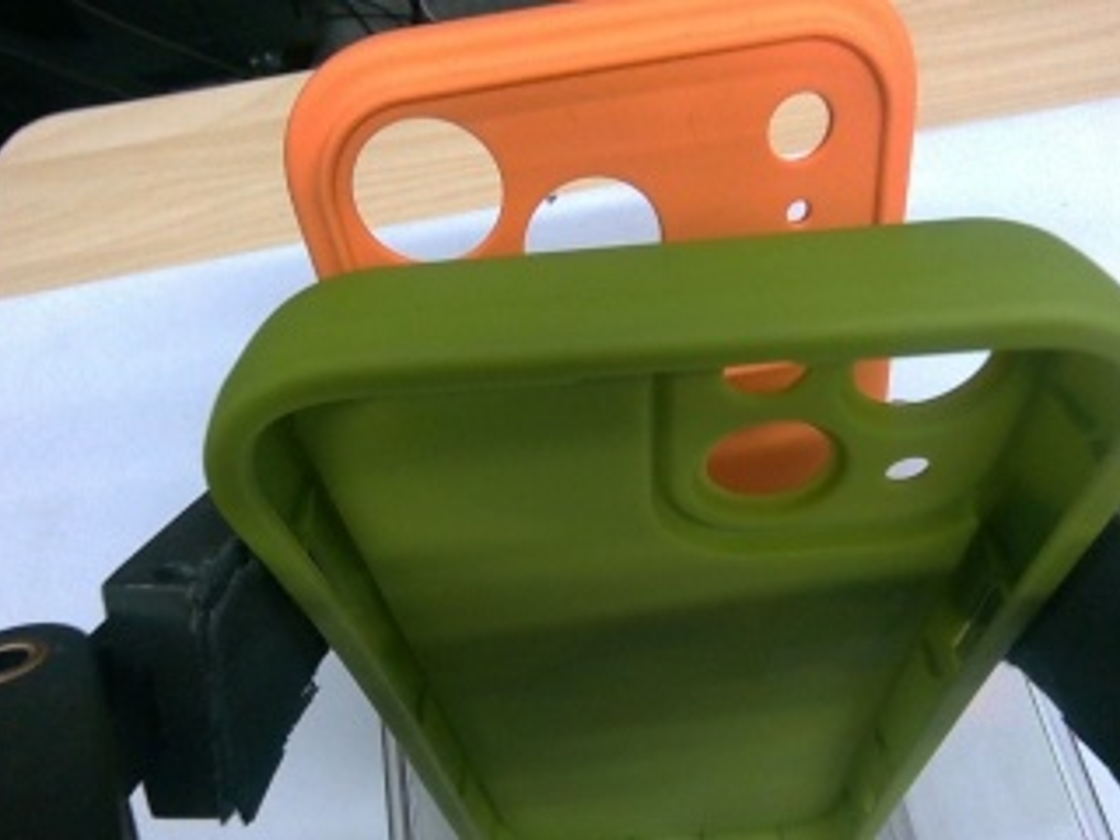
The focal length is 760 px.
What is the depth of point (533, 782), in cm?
12.8
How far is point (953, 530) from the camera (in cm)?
8.3
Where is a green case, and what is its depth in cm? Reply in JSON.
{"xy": [659, 656], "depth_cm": 9.4}
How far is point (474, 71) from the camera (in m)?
0.084
